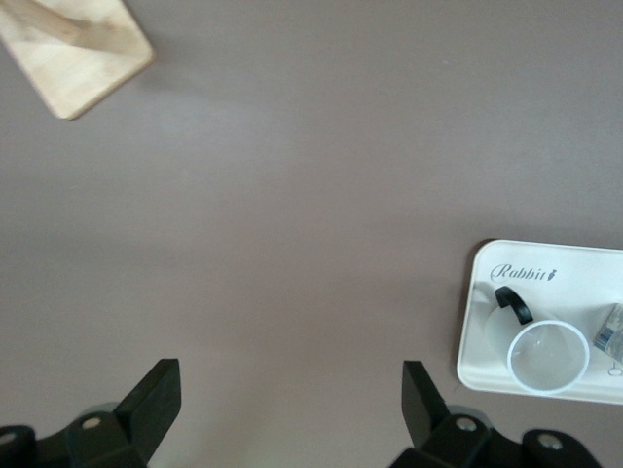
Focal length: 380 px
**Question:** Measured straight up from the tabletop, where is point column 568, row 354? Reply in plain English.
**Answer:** Its height is 6.5cm.

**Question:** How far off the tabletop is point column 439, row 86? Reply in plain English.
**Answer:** Its height is 0.0cm.

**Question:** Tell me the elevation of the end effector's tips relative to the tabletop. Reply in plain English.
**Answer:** The drop is 36.6cm.

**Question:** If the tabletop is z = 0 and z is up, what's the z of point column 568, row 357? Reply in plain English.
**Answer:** It's 6.7cm up.

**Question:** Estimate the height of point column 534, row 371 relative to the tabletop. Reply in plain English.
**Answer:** It's 5.5cm up.

